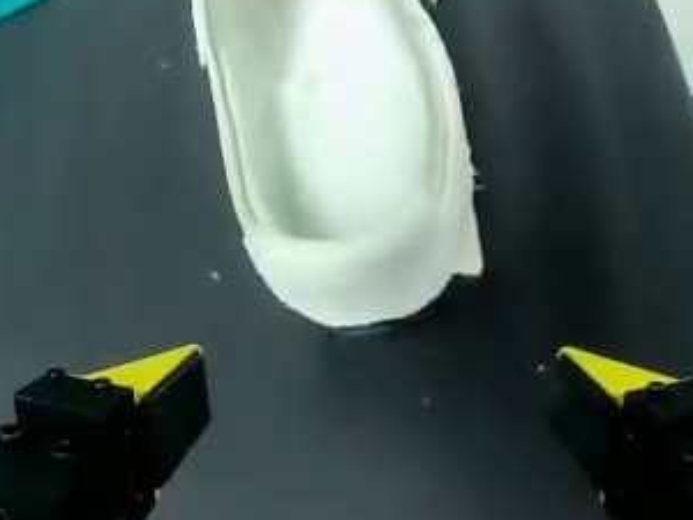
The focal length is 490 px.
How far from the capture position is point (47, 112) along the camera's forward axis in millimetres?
273

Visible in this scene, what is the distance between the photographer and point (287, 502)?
0.743 ft

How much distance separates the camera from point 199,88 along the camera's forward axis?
0.251 m

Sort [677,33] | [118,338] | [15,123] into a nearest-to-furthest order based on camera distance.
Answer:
[118,338]
[15,123]
[677,33]

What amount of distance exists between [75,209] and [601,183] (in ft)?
0.954

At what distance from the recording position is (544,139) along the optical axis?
0.216 meters

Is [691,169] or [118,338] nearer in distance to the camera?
[691,169]

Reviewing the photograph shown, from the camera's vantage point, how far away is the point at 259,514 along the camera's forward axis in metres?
0.228

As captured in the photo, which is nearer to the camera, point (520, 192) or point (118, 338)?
point (520, 192)

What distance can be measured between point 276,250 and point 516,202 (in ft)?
0.450

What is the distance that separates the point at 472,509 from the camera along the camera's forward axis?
0.210 m

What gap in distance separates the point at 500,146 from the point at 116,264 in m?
0.213

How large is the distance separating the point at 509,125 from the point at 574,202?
0.049m

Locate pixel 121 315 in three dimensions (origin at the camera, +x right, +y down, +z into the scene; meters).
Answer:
(-0.124, 0.035, 0.250)

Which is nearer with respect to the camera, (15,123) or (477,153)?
(477,153)

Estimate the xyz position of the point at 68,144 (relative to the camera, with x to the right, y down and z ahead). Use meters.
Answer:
(-0.177, -0.064, 0.266)

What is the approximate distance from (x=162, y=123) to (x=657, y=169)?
0.870 ft

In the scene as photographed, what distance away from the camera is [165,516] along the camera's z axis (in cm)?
23.8

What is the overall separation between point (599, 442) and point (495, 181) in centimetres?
15.5

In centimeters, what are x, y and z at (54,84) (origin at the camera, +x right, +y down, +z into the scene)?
(-20.3, -10.9, 27.4)

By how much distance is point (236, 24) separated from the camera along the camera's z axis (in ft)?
0.520

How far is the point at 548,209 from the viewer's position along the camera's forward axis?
0.214 metres

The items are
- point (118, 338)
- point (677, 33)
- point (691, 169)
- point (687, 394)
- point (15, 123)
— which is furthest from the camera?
point (677, 33)
